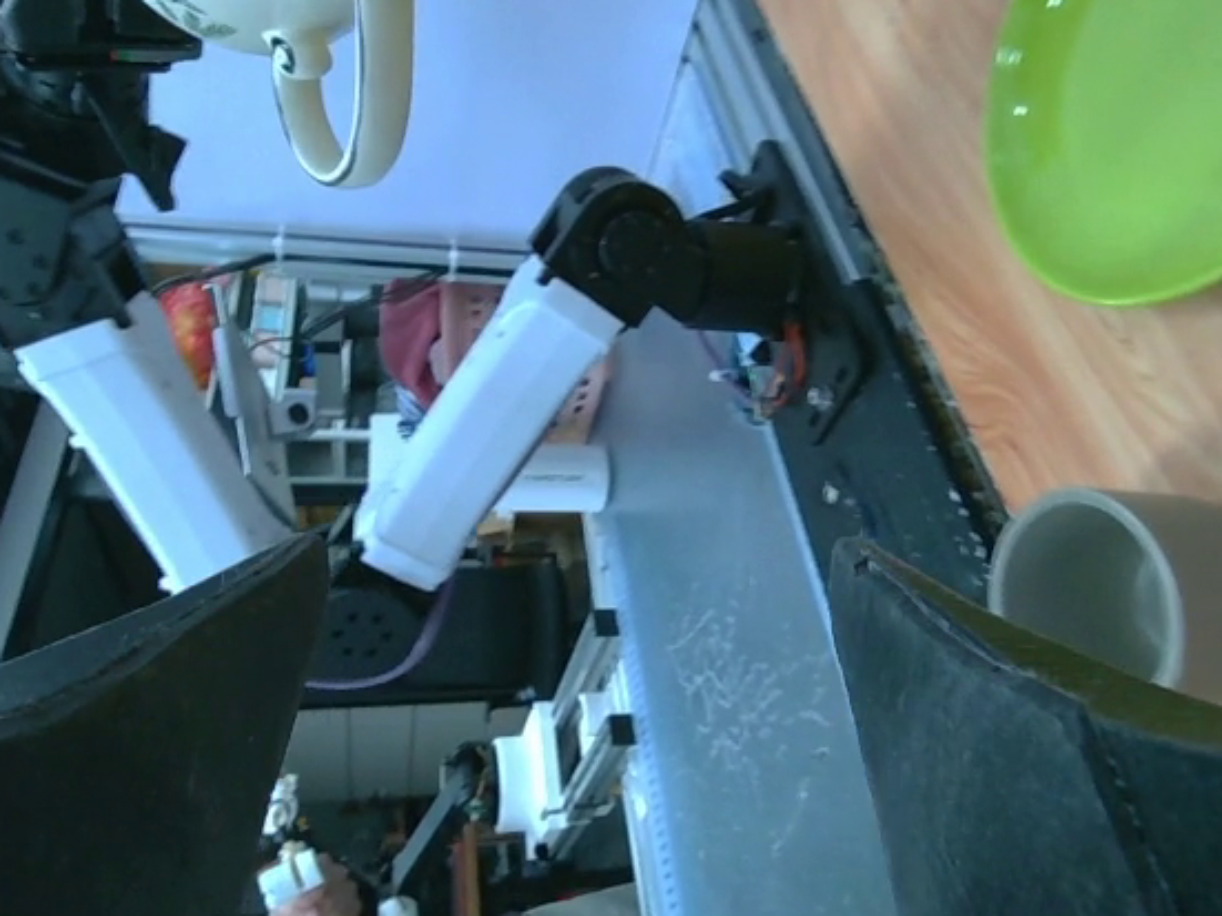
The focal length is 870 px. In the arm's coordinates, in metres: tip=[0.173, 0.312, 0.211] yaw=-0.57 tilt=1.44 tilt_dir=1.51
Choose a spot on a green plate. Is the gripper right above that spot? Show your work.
Green plate: pixel (1163, 112)
Where the gripper would land: right of the image
Gap right in the image ~ -0.040 m
Gap up in the image ~ 0.142 m
Image right, in the arm's axes = (cos(yaw), sin(yaw)) = (cos(-0.57), sin(-0.57)) = (0.842, -0.540)
Image up, in the arm's axes = (-sin(yaw), cos(yaw)) = (0.540, 0.842)
Move = gap right * image right + gap up * image up = -0.040 * (0.842, -0.540) + 0.142 * (0.540, 0.842) = (0.043, 0.141) m
Goal = tip + move = (0.173, 0.312) + (0.043, 0.141) = (0.216, 0.453) m
Distance to move = sqrt(0.043**2 + 0.141**2) = 0.147 m
Lined up (within 0.02 m)? 0.147 >= 0.02, so no
